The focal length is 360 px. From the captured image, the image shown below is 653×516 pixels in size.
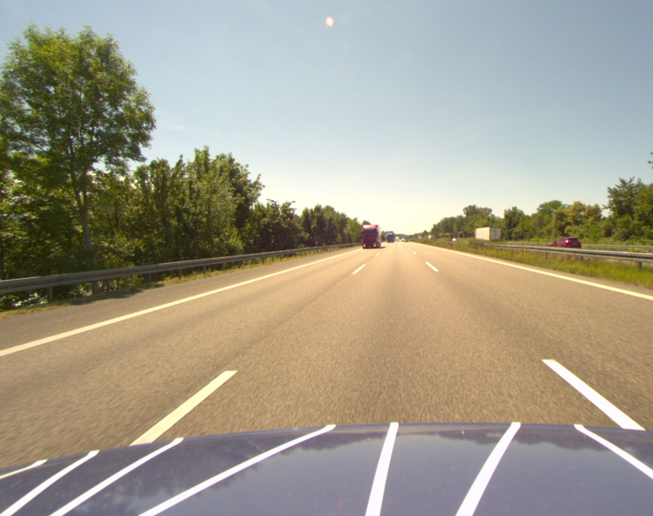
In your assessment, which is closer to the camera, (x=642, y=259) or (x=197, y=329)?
(x=197, y=329)

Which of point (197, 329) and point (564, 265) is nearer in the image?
point (197, 329)

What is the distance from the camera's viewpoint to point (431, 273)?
50.1 ft

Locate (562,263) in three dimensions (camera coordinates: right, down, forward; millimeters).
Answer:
(10795, 309, 14755)

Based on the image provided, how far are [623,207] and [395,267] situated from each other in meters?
44.7

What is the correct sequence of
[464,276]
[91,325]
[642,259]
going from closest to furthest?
[91,325]
[642,259]
[464,276]

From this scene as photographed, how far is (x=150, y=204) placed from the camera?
2090 cm

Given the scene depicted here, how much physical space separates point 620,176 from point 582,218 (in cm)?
1436

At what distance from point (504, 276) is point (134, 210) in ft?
60.0

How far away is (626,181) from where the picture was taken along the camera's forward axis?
4293 centimetres

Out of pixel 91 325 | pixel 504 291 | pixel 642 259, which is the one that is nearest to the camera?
pixel 91 325

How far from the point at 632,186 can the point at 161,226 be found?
55.9 meters

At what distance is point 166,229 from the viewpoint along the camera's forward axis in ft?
67.5

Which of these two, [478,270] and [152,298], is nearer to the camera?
[152,298]

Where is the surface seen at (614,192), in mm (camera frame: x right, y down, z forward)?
(40756, -9241, 43840)

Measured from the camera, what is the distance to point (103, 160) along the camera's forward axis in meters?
15.3

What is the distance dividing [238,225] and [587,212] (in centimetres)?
5839

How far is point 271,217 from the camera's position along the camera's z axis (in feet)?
132

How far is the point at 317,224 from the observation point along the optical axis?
5826cm

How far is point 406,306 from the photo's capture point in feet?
27.5

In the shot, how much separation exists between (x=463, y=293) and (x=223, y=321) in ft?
20.3

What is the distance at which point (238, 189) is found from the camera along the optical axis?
31432mm

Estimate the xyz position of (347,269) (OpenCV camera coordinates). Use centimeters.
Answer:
(128, 63, 1916)
